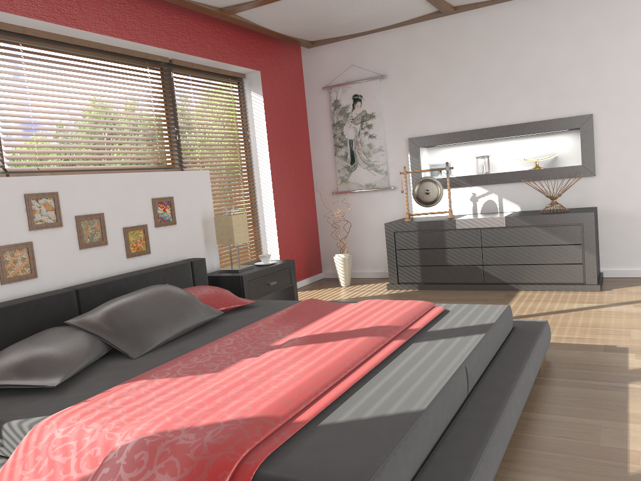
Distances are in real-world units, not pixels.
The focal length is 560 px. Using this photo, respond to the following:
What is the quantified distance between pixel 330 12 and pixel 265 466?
3752mm

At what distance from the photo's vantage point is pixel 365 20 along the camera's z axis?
15.2ft

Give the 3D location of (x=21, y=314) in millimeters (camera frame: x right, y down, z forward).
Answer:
(-1484, 365, 2757)

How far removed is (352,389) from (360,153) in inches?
158

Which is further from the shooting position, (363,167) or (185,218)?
(363,167)

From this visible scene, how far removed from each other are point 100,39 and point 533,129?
11.5 ft

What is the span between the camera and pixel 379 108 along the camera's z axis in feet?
17.9

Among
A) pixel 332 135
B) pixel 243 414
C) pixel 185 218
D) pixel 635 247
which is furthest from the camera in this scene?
pixel 332 135

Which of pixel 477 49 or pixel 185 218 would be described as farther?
pixel 477 49

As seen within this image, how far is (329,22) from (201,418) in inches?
149

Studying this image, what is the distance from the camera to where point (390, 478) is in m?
1.38

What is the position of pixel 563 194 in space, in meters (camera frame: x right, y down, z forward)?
(2.09, -0.40, 4.77)

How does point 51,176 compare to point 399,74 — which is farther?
point 399,74

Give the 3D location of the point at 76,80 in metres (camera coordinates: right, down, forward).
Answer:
(-1.60, -1.05, 3.64)

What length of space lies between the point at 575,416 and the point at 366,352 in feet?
2.87

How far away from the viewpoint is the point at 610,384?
2466 mm

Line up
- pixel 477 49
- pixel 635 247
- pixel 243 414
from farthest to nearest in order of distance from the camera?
pixel 477 49 > pixel 635 247 > pixel 243 414

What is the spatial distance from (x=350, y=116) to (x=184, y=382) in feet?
13.4

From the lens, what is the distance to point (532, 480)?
1.78 m

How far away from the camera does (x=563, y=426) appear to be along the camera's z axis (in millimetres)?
2117

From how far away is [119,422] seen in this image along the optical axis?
171 centimetres

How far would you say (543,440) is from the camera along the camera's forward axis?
2027 mm

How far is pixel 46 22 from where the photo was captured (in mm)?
3264
